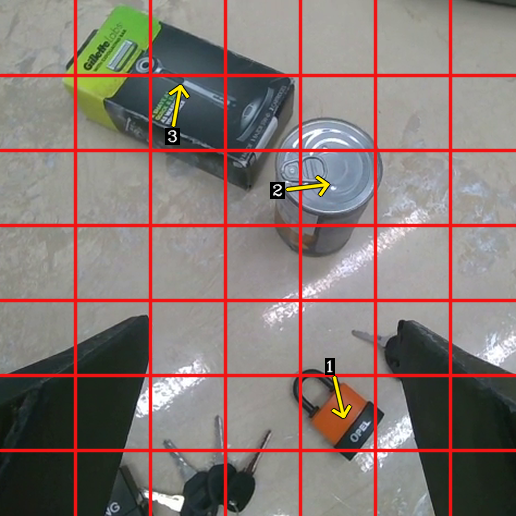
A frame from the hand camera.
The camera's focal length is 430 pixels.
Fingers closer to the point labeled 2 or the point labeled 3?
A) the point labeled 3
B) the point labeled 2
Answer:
B)
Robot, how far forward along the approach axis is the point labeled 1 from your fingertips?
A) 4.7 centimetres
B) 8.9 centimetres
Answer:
A)
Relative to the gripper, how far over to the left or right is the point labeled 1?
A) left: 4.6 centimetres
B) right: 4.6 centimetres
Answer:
B)
